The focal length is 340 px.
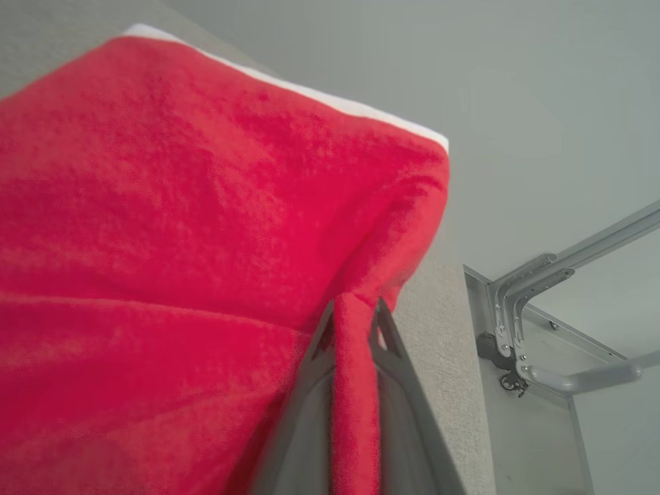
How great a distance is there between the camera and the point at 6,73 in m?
0.150

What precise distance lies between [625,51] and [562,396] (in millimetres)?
720

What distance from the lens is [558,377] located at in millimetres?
762

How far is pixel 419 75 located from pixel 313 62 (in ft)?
0.531

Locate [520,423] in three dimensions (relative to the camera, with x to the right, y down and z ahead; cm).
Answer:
(41.4, 38.2, 68.7)

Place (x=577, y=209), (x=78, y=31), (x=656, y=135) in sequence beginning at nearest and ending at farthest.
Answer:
1. (x=78, y=31)
2. (x=656, y=135)
3. (x=577, y=209)

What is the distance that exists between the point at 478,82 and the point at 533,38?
87mm

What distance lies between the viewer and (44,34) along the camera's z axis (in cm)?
17.5

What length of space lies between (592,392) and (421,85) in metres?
0.739

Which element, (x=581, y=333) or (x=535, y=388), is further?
(x=581, y=333)

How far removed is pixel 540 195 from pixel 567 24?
0.292 meters

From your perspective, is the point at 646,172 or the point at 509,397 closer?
the point at 646,172

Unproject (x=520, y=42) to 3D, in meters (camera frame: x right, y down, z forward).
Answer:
(0.266, -0.286, 0.478)

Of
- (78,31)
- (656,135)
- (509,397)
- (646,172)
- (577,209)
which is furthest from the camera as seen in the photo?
(509,397)

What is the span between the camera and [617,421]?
61.9 centimetres

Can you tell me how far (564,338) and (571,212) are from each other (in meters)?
0.517

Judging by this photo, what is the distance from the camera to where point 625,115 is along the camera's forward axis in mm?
517

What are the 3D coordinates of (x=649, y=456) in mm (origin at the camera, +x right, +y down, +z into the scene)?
(585, 380, 542)

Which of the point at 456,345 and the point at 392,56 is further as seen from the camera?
the point at 392,56

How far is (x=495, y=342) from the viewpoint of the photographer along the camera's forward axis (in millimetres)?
767

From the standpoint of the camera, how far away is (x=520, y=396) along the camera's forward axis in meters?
0.727

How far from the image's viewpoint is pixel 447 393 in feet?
0.605

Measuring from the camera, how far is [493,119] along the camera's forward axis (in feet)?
1.838
